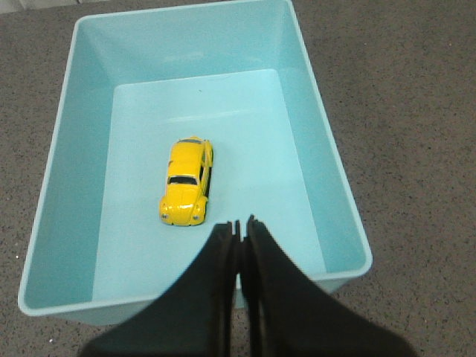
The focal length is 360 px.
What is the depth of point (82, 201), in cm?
34.4
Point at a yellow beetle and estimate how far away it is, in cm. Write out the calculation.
Position in the image: (182, 204)
Edge pixels: (179, 224), (193, 136)
Size in the image = sqrt((193 - 179)^2 + (224 - 136)^2) = 89 px
Real size: about 9.5 cm
Depth = focal length * real size / size in the image = 360 * 9.5 / 89 = 38.4 cm
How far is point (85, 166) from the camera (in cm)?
36.1
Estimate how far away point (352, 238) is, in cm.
26.9
